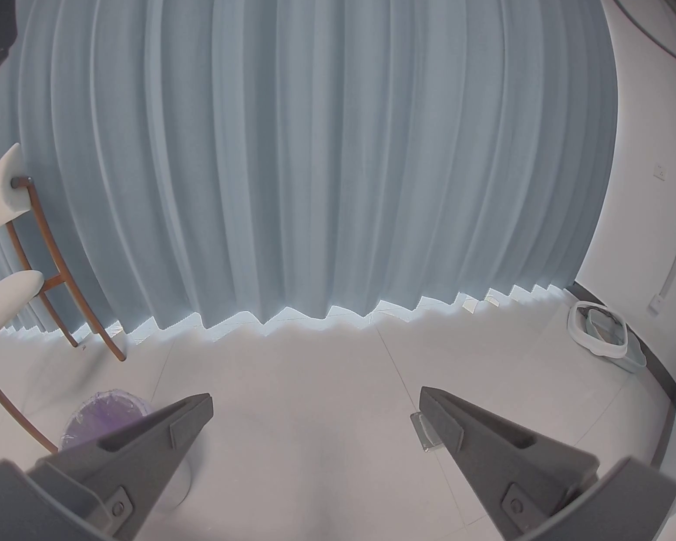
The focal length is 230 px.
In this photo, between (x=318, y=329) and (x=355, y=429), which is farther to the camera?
(x=318, y=329)

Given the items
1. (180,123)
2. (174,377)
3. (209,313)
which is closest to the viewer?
(180,123)

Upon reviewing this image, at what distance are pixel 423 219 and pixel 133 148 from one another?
89.3 cm

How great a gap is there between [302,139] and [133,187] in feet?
1.660

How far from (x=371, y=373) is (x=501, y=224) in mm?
701

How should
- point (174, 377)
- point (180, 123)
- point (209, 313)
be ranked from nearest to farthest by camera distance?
point (180, 123) < point (174, 377) < point (209, 313)

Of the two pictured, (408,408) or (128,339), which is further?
(128,339)

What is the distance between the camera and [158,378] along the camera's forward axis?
0.548 meters

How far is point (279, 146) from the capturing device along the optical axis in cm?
55.7

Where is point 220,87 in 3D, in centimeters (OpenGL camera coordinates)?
(-29.3, 48.2, -45.1)

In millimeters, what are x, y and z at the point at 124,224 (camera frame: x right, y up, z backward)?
(-621, 149, -495)

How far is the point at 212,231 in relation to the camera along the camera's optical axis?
0.643m

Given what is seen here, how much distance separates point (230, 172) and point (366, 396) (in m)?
0.721

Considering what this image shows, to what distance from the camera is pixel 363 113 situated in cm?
52.2

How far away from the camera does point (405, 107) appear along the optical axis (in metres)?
0.519

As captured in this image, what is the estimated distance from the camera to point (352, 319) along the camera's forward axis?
2.701ft

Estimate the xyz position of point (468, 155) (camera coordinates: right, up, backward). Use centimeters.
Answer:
(39.6, 34.9, -60.1)

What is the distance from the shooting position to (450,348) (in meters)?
0.705

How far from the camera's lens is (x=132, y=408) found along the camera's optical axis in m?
0.305

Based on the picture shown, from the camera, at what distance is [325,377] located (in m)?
0.613

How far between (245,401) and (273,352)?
0.187 meters

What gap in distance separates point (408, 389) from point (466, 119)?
2.574 ft
